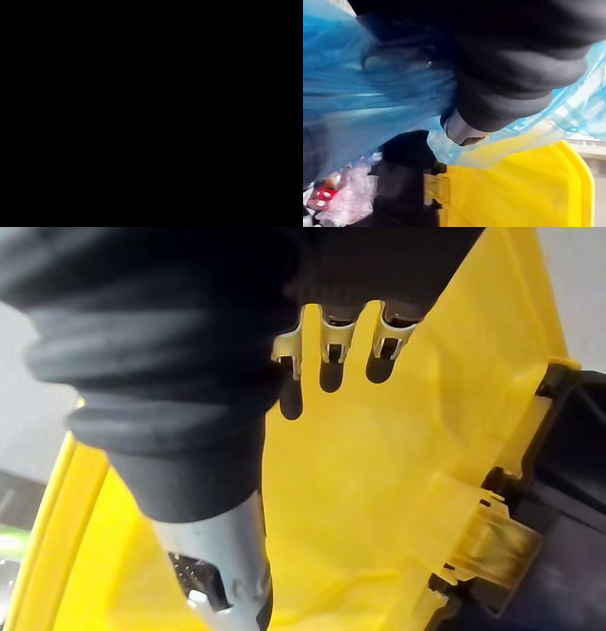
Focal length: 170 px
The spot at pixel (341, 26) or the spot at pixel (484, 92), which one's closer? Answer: The spot at pixel (484, 92).
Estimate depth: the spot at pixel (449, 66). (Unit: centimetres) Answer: About 9.5 centimetres.
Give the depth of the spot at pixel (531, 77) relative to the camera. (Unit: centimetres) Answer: About 6.1 centimetres.
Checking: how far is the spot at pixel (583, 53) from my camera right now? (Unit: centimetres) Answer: About 5.8 centimetres.
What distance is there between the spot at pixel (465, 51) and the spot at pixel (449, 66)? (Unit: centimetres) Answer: About 2.3 centimetres.
